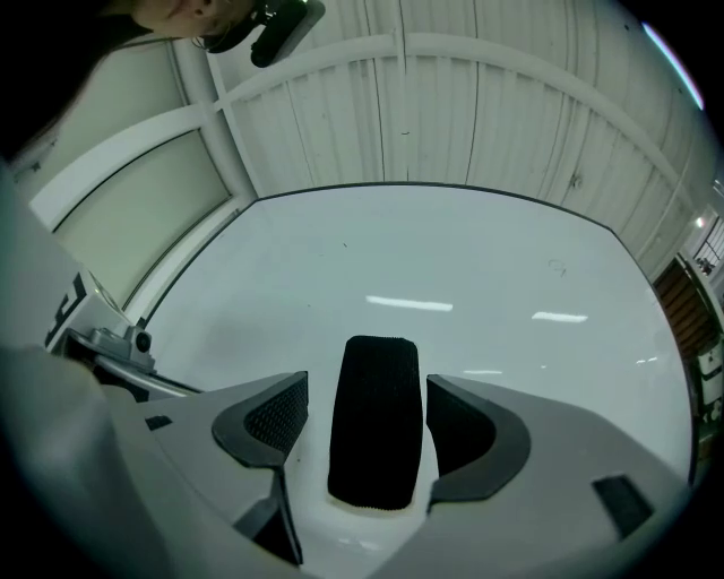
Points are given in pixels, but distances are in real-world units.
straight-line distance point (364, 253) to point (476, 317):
14.7 cm
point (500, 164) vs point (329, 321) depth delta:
85.9 cm
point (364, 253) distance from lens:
21.7 cm
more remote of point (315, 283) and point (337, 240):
point (337, 240)
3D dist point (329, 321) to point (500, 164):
182.5 cm
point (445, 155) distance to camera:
109.5 cm
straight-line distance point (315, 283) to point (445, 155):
155.9 cm
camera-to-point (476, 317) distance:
14.5 cm
